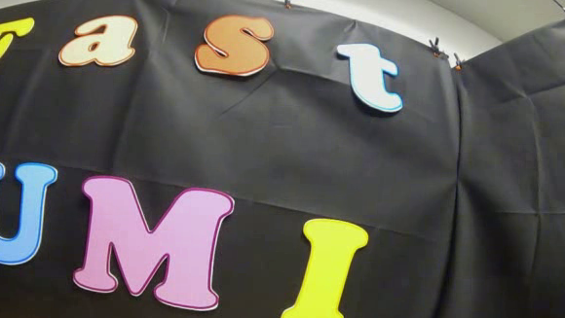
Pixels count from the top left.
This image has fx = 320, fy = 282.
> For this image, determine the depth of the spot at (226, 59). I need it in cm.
The depth is 77.5 centimeters.
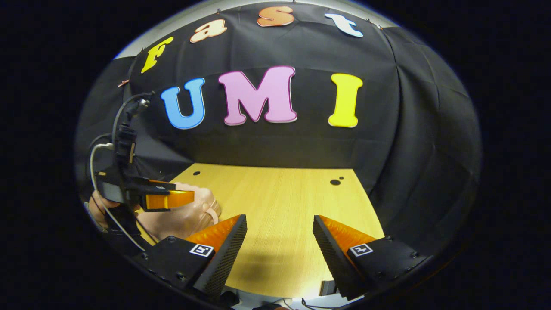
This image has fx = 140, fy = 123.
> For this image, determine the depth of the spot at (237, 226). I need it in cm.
The depth is 11.5 centimeters.
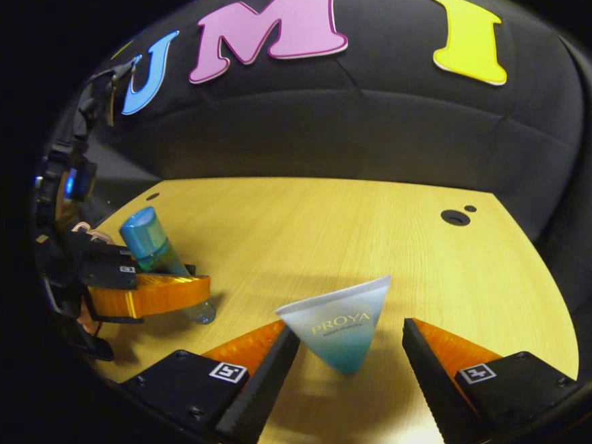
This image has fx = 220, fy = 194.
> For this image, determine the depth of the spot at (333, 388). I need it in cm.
The depth is 12.9 centimeters.
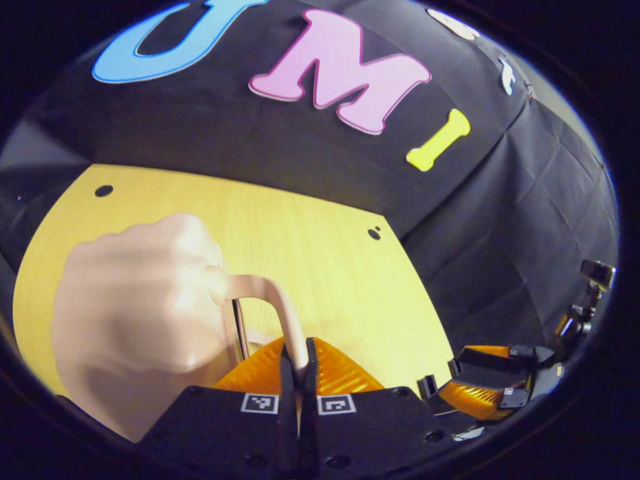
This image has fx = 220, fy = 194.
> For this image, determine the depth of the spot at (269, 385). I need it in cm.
The depth is 7.0 centimeters.
